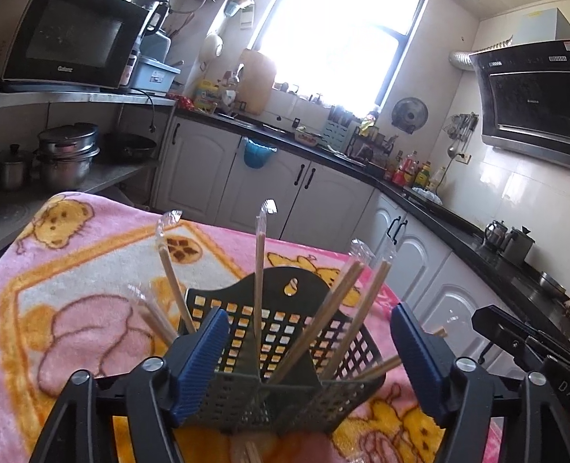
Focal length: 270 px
* **nearer of the point at <200, 419> and the point at <114, 66>:** The point at <200, 419>
* **the point at <499, 243> observed depth:** 95 centimeters
* **distance from camera to the point at <488, 76>:** 106 centimeters
* **lens-to-point at <302, 127> distance:** 177 centimeters
